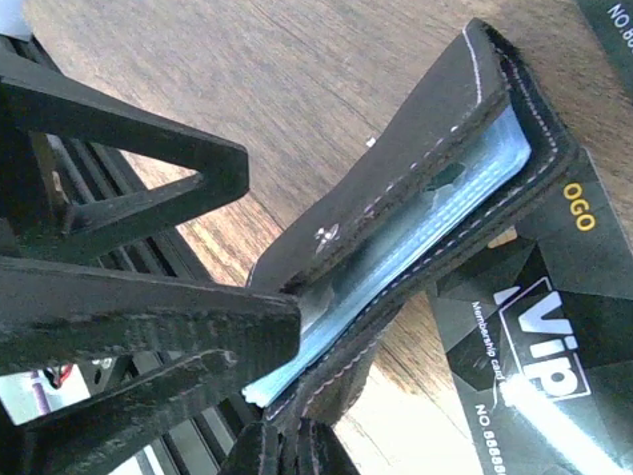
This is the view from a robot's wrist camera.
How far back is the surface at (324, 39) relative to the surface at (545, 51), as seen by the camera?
5.4 centimetres
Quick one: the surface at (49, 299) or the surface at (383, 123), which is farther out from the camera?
The surface at (383, 123)
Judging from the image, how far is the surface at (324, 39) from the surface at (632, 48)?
10.2 centimetres
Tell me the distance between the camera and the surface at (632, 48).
12.7 centimetres
